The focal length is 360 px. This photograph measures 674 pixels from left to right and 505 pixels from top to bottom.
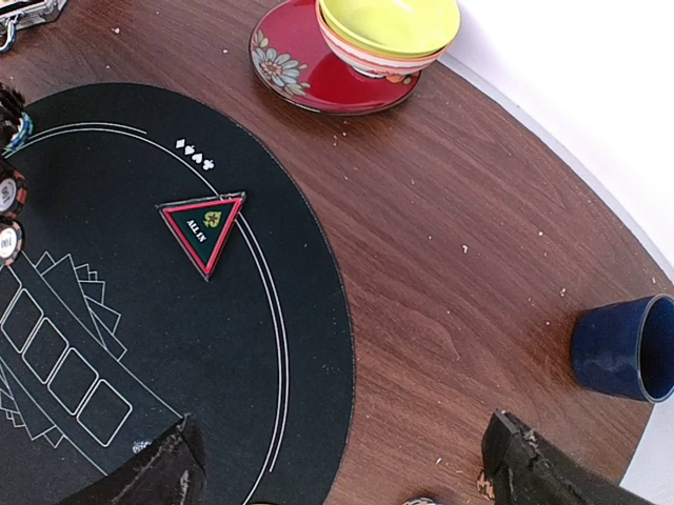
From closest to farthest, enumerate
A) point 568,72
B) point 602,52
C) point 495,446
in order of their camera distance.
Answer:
point 495,446
point 602,52
point 568,72

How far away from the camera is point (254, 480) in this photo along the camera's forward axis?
0.214 metres

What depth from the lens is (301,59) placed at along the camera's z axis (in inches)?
11.43

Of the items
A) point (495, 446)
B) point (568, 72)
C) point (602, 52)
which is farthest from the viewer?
point (568, 72)

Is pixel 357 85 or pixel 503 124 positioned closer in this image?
pixel 357 85

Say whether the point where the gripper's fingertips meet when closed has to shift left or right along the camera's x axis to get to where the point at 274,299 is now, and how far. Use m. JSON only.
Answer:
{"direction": "left", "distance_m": 0.049}

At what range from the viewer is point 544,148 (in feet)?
1.052

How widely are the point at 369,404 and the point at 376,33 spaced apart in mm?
295

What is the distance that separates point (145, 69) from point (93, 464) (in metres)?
0.344

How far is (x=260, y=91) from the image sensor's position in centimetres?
28.4

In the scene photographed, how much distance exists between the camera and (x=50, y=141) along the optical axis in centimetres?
24.1

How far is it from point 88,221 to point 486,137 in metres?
0.356

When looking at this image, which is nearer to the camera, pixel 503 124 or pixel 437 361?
pixel 437 361

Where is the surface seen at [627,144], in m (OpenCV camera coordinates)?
(0.291, -0.108, 0.273)

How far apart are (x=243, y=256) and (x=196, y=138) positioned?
10.7 cm

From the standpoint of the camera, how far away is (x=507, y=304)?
0.275 metres

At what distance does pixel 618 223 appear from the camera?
0.319 meters

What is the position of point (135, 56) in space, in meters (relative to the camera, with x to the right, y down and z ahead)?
(-0.203, -0.190, 0.274)

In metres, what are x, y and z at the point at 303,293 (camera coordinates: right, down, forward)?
(-0.027, 0.030, 0.250)

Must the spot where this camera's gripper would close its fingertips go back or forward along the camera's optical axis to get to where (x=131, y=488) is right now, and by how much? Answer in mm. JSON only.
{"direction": "back", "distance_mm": 39}

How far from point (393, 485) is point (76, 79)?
465 mm

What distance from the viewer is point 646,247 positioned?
32.3 cm

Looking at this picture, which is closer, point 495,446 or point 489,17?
point 495,446

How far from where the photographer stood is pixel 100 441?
199 millimetres

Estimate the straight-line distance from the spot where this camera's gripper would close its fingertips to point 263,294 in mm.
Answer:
165

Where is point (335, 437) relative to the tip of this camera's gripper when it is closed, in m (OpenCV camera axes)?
(-0.006, 0.079, 0.139)

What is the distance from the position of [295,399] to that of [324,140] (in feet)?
0.656
